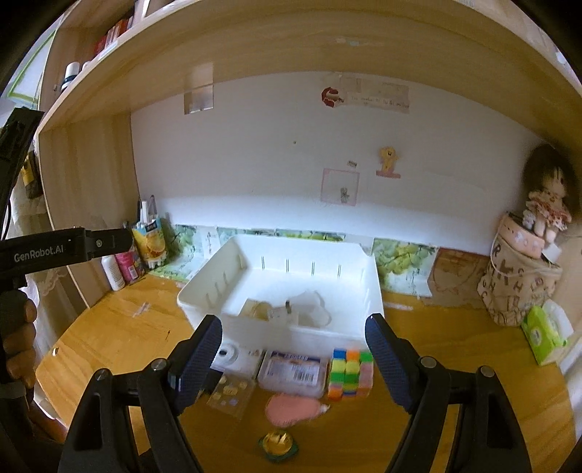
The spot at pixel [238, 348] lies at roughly 32 cm from the camera.
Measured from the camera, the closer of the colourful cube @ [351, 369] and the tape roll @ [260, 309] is the colourful cube.
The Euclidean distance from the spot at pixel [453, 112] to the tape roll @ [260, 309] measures 53 cm.
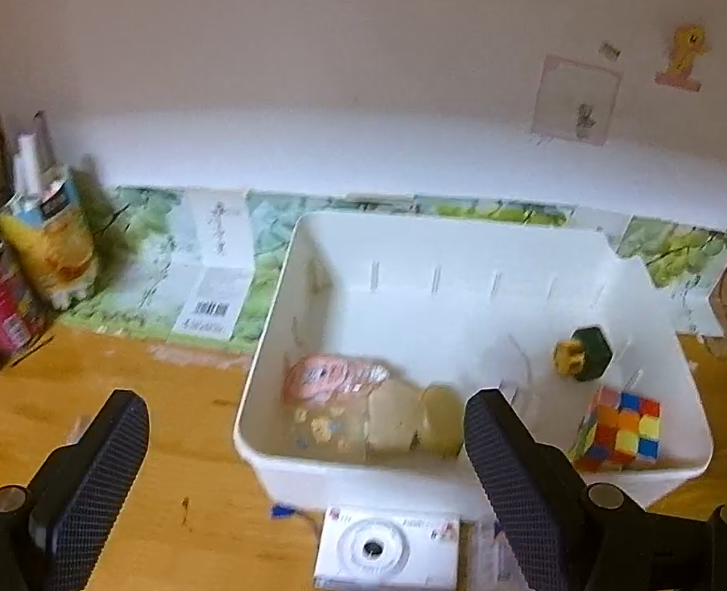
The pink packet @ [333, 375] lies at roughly 37 cm from the camera.
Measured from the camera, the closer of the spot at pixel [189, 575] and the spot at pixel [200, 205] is the spot at pixel [189, 575].
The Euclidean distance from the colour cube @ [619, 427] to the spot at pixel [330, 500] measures 21 cm.
